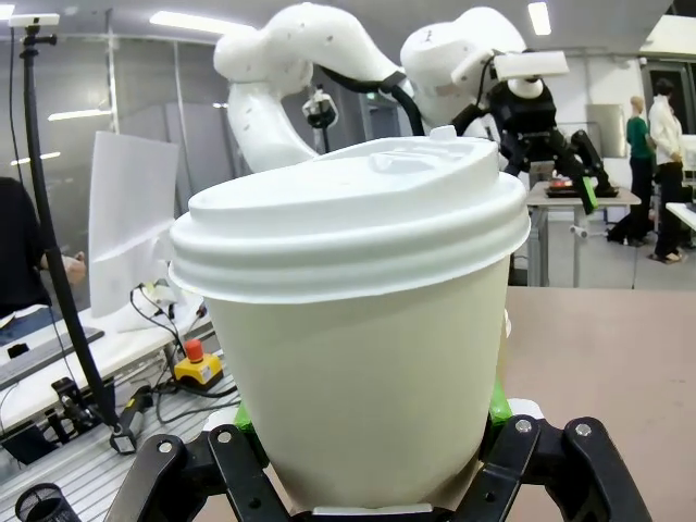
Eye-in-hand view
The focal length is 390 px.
| depth reading for the cup at (358, 317) | 7 centimeters |
| Distance (point (129, 61), point (87, 30)) | 51 centimeters |
| nearer to lens (point (524, 112) / point (129, 340)) | Point (524, 112) |
